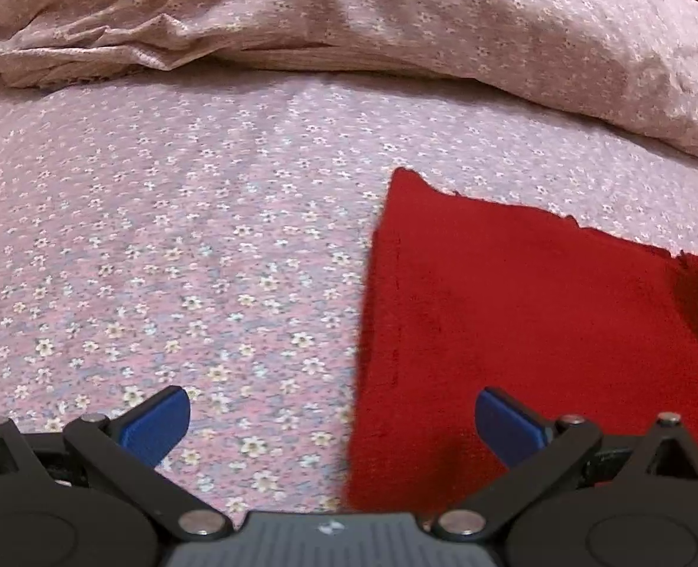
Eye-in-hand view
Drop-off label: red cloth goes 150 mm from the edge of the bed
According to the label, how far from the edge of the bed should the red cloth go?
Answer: The label says it should go 150 mm from the edge of the bed.
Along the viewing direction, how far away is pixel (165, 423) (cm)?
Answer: It's about 11.4cm away.
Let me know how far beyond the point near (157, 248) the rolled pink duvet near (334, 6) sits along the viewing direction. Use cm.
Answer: My estimate is 9.5cm.
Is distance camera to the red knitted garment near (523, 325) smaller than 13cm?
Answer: No
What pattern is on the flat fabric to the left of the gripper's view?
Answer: It is covered in a print of small pale flowers.
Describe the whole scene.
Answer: A piece of red cloth lies on a flat, flower-printed fabric surface, with more bunched-up printed fabric along the top. Two black gripper fingers with blue pads reach in from the bottom edge.
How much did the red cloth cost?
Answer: The photo can't tell that.
